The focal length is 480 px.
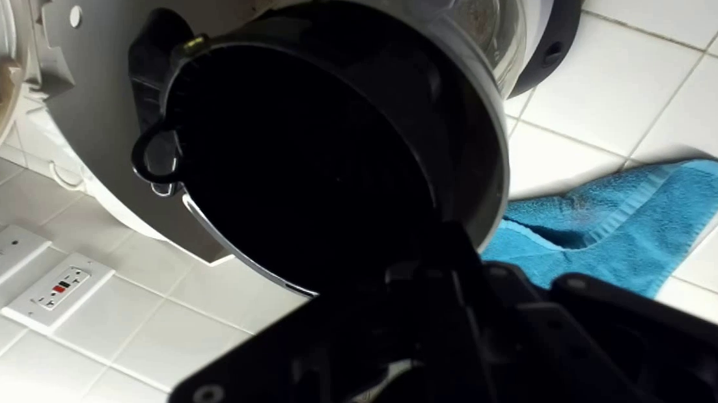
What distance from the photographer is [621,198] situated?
1.544 feet

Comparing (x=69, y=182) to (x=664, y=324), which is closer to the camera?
(x=664, y=324)

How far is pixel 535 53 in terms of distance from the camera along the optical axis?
1.329 ft

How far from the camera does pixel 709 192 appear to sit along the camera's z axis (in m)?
0.46

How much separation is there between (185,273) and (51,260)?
17.6 cm

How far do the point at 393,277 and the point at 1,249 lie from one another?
0.71 metres

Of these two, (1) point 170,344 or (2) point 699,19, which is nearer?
(2) point 699,19

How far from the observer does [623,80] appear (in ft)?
1.41

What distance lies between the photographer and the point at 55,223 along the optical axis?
706 millimetres

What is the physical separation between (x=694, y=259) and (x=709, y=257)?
14 millimetres

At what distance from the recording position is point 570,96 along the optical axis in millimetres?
452

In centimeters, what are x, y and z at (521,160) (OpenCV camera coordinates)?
(17.1, -4.4, 50.5)

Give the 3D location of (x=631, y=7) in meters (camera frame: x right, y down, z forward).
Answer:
(0.226, -0.161, 0.396)

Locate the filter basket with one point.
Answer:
(240, 114)

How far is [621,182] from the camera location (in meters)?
0.47

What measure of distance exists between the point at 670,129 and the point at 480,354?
448 mm

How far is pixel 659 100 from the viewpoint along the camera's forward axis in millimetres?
429

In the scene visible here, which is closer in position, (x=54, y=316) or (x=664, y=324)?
(x=664, y=324)
